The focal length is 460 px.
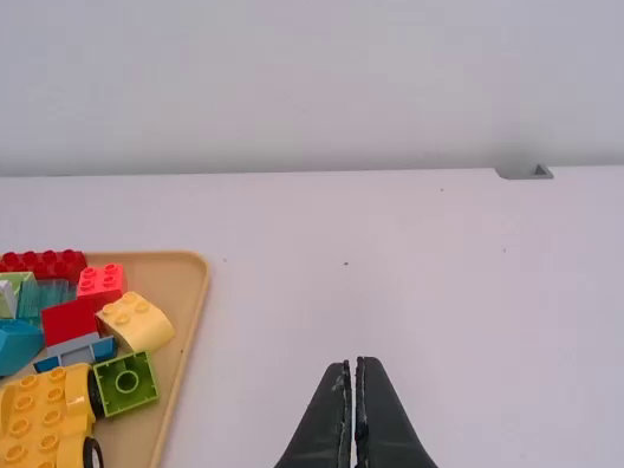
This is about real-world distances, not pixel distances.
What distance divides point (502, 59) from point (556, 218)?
0.195 m

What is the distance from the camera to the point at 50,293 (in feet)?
1.225

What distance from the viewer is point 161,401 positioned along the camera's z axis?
0.310 metres

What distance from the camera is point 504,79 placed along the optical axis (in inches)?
20.79

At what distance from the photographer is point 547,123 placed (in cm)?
55.7

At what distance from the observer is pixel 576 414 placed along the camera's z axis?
0.940 ft

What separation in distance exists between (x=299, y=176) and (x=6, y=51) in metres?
0.353

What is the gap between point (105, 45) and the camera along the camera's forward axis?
51.8cm

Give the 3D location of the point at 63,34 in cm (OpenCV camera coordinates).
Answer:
(-27.2, -21.9, 51.2)

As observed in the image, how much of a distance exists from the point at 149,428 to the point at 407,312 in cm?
19.8

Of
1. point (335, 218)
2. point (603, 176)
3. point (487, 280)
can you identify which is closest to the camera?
point (487, 280)

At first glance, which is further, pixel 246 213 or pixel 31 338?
pixel 246 213

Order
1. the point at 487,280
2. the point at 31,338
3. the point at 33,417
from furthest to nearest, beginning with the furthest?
the point at 487,280 > the point at 31,338 > the point at 33,417

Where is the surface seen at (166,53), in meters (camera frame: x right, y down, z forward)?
(-0.164, -0.203, 0.521)

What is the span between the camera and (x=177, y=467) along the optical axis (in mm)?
274

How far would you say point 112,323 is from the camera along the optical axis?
0.341 metres

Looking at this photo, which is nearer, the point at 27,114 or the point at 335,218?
the point at 335,218

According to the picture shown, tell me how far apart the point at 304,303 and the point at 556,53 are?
0.413 metres

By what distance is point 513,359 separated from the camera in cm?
32.3

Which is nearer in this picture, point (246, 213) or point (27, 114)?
point (246, 213)

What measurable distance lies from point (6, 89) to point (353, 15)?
0.409m

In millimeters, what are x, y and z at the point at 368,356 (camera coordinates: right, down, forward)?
(41, 88, 332)

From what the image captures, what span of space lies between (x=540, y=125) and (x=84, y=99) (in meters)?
0.557
